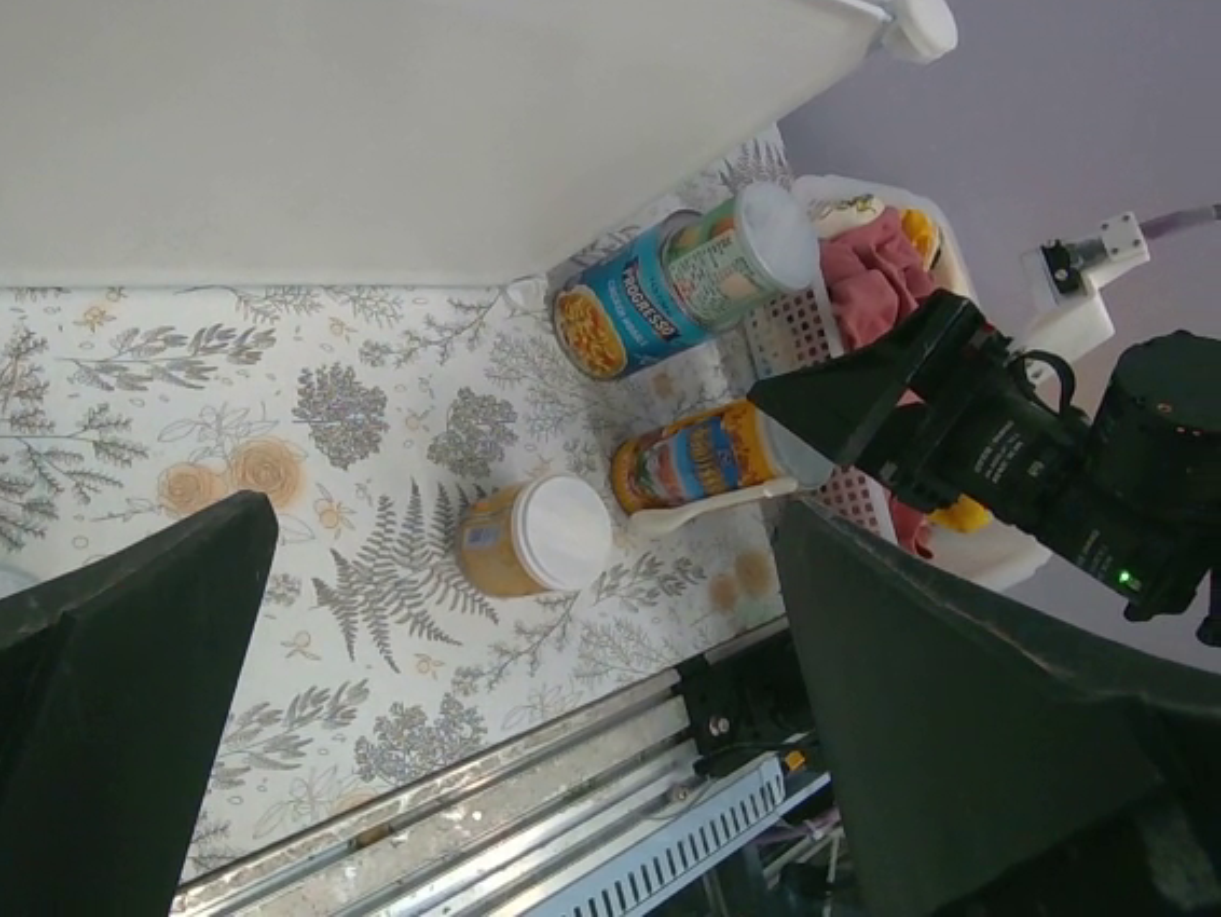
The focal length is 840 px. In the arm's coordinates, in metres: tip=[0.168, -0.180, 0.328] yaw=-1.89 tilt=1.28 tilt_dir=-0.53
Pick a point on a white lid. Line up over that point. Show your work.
White lid: pixel (561, 523)
Where the gripper would land: (134, 634)
Gap right in the picture ≈ 0.196 m
Gap up in the picture ≈ 0.065 m
Picture right, in the arm's axes = (cos(yaw), sin(yaw)) = (cos(-1.89), sin(-1.89)) = (-0.314, -0.949)
Picture up, in the arm's axes = (-sin(yaw), cos(yaw)) = (0.949, -0.314)
Move = gap right * picture right + gap up * picture up = 0.196 * (-0.314, -0.949) + 0.065 * (0.949, -0.314) = (0.000, -0.206) m
Goal = tip + move = (0.168, -0.180) + (0.000, -0.206) = (0.168, -0.386) m
Length of the move = sqrt(0.000^2 + (-0.206)^2) = 0.206 m
Lined up already (within 0.02 m)? 0.206 >= 0.02, so no
